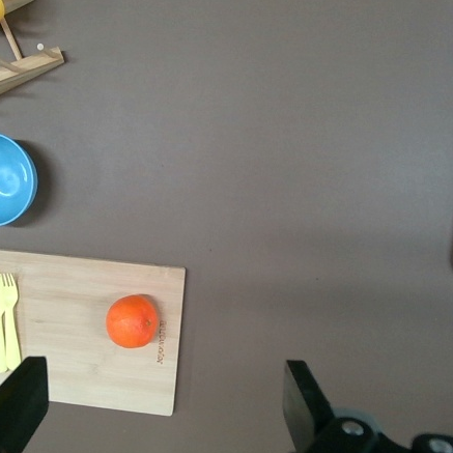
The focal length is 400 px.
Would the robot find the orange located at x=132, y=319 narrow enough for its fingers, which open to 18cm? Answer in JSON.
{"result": true}
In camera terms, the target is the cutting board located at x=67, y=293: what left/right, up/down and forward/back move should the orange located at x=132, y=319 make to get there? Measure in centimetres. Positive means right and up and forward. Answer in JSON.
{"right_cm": -11.1, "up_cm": 2.4, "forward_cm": 7.2}
